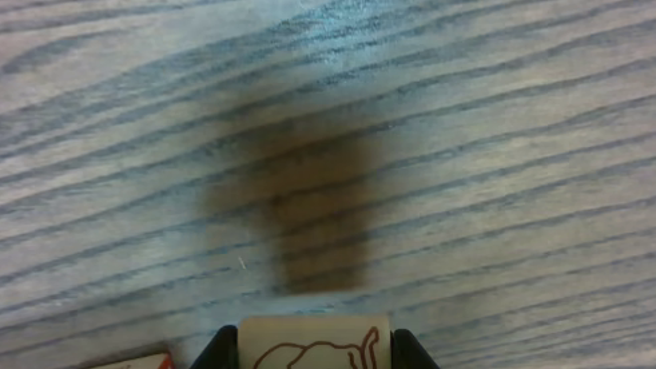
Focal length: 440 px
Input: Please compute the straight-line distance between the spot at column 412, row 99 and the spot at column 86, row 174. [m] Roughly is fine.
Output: 0.09 meters
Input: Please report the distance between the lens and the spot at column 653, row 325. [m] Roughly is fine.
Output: 0.14 meters
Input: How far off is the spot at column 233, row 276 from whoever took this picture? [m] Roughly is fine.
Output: 0.13 meters
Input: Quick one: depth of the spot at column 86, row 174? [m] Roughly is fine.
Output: 0.12 meters
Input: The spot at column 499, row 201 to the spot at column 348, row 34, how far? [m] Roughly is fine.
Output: 0.07 meters
